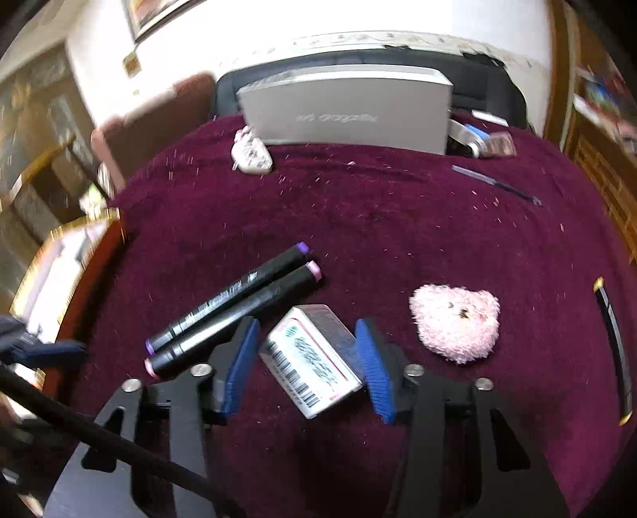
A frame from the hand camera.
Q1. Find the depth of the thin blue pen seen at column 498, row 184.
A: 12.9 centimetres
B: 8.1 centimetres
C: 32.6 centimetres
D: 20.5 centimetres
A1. D

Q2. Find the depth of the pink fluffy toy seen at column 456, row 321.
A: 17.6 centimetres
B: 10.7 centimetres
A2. B

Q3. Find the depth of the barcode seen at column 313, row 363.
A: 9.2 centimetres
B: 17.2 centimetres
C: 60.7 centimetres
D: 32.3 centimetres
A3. A

